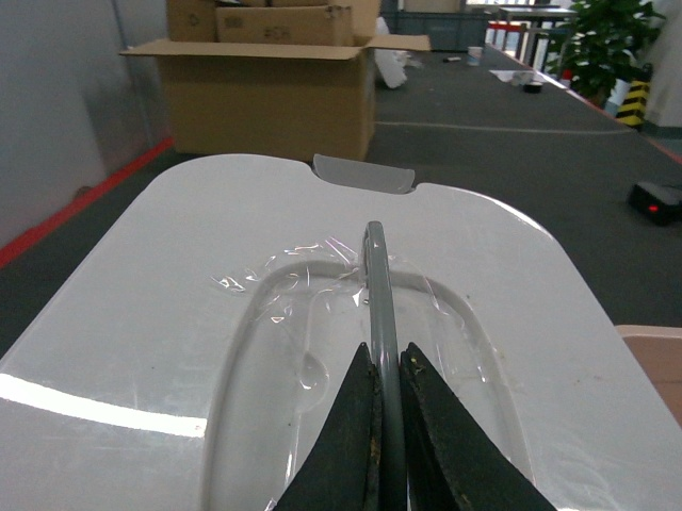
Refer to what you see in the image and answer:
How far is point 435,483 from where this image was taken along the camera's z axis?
0.066 m

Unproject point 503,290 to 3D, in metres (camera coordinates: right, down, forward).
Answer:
(0.067, 0.011, 0.184)

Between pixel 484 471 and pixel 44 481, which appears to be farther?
pixel 44 481

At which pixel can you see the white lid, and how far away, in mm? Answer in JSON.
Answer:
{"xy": [193, 319], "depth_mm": 156}

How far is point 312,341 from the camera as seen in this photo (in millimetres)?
153

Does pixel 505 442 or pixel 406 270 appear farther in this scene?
pixel 406 270

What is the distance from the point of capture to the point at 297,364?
0.144 m

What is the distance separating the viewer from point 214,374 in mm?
138

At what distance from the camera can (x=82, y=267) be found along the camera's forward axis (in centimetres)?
17.4

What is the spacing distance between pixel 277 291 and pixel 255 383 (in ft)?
0.146

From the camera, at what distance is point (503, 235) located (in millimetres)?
213

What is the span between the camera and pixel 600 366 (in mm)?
155

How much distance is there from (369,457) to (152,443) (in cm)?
8.0

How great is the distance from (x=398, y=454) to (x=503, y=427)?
67 mm

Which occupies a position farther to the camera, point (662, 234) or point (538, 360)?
point (662, 234)

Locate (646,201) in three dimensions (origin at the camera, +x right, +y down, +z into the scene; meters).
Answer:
(0.553, -0.116, 0.783)

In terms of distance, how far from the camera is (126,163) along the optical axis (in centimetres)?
99.8

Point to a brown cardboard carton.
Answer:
(266, 102)

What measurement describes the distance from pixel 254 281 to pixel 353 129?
0.827 m
